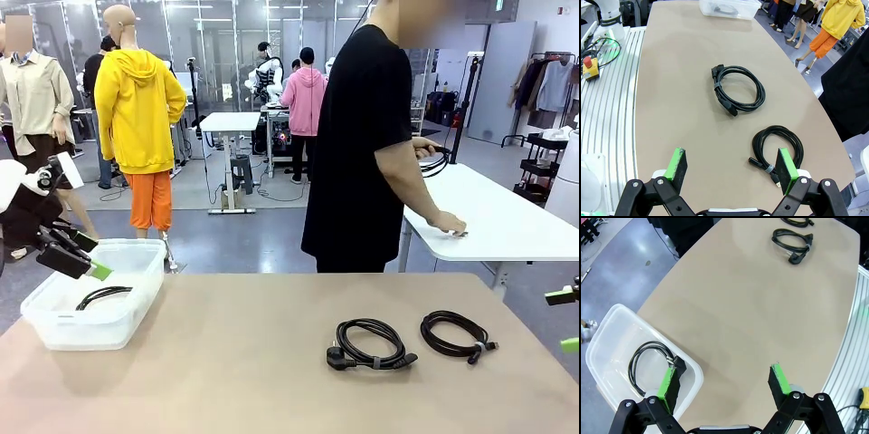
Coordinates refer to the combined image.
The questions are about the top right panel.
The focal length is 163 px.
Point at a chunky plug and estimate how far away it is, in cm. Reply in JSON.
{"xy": [728, 107], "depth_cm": 38.8}
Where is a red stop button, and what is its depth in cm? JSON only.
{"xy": [591, 67], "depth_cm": 50.9}
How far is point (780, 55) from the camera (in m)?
0.657
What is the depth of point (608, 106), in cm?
50.0
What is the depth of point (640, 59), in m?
0.468
